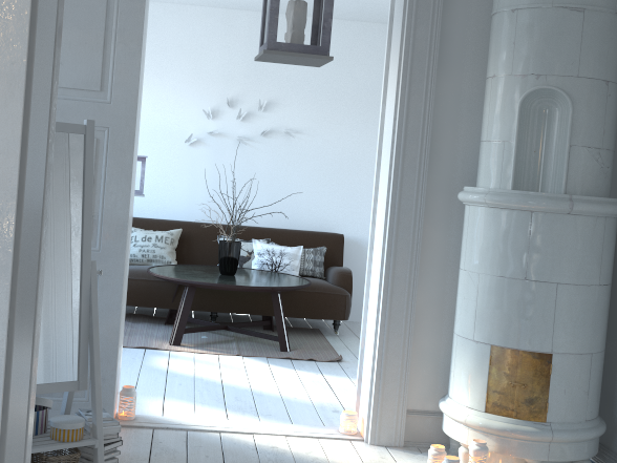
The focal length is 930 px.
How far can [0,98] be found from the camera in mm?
1487

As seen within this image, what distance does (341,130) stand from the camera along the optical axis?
871 cm

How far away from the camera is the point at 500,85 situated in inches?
173

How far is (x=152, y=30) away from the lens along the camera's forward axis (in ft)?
27.6

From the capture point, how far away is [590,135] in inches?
168

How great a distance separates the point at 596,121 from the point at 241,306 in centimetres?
405

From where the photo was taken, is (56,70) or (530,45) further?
(530,45)

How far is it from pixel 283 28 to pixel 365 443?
254cm

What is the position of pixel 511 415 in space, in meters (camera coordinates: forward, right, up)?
(4.29, 0.92, -0.83)

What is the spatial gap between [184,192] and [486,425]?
4.85 meters

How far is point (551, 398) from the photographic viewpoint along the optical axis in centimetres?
426

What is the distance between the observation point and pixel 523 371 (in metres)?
4.27

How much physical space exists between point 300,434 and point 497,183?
1.62 meters

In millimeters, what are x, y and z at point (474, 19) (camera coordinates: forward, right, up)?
(4745, 842, 1076)

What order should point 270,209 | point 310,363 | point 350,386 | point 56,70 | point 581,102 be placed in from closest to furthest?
point 56,70 < point 581,102 < point 350,386 < point 310,363 < point 270,209

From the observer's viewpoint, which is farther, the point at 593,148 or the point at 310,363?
the point at 310,363

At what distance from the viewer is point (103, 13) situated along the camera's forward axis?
4388 mm

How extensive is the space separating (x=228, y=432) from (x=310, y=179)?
4261 mm

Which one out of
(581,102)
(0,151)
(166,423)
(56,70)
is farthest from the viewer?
(166,423)

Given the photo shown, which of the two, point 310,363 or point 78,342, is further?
point 310,363

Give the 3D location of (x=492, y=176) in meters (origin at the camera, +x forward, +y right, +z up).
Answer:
(4.42, 0.86, 0.26)

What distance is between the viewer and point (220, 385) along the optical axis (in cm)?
575

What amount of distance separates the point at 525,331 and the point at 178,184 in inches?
193
